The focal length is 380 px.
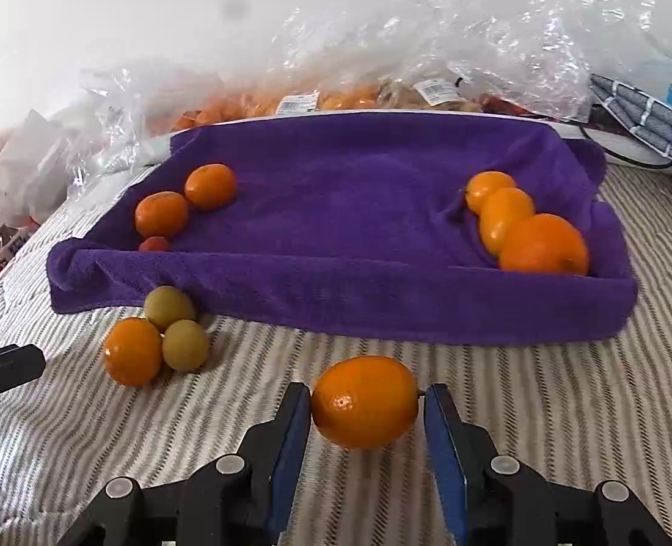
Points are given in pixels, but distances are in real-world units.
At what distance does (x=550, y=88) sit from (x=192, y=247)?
1.091ft

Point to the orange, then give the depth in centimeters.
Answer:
(364, 402), 10.7 centimeters

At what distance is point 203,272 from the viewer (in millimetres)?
180

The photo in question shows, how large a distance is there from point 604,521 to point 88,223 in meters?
0.439

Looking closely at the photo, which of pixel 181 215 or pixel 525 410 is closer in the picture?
pixel 525 410

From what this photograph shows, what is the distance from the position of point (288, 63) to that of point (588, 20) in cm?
34.7

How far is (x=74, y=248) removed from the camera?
21.1 centimetres

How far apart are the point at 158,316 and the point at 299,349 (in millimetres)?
75

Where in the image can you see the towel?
(360, 201)

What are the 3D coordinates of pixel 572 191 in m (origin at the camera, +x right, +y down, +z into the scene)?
(0.144, -0.053, 0.196)

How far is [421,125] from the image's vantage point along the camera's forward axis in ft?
0.977

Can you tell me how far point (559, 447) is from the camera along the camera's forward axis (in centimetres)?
11.4

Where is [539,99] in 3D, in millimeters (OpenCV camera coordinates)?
(181, -164, 283)

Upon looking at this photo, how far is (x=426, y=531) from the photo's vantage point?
0.335 feet

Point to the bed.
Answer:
(666, 402)

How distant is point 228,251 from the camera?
234 millimetres

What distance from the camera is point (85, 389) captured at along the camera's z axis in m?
0.170

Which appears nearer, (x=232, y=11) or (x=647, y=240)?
(x=647, y=240)

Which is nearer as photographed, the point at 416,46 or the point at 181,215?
the point at 181,215

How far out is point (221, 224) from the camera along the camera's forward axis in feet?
0.854
